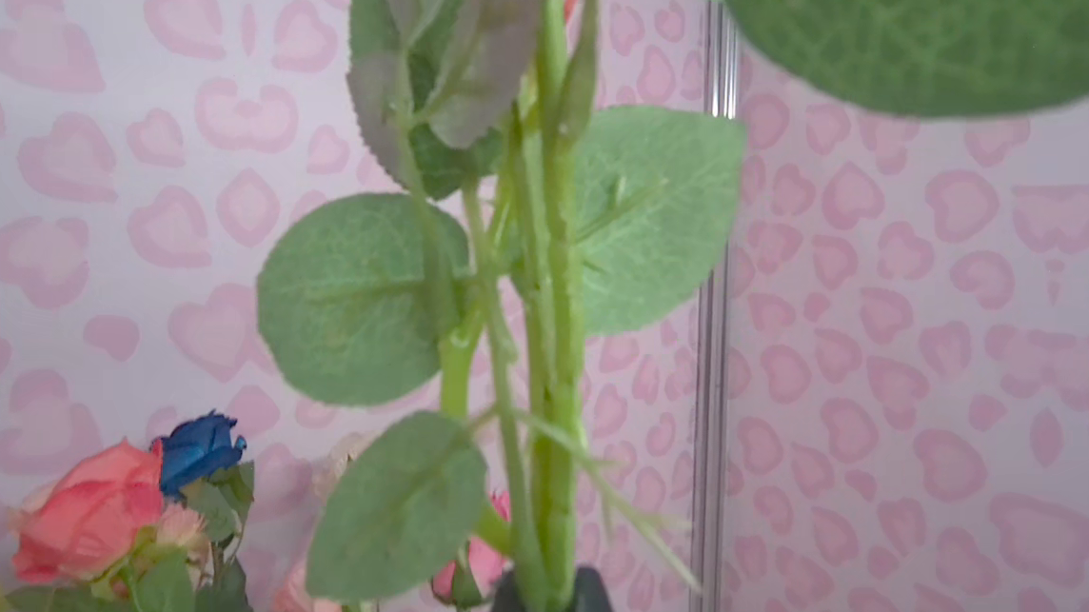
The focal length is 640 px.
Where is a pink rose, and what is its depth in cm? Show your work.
Pixel: (85, 519)
Edge pixels: (63, 478), (117, 560)
Size in the image = √((117 − 63)² + (560 − 478)²) = 98 px
Physical size ≈ 4.7 cm
Distance from the camera = focal length × physical size / size in the image = 640 × 4.7 / 98 = 30.7 cm
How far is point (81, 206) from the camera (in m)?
0.48
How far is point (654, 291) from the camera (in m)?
0.09
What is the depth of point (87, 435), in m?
0.49
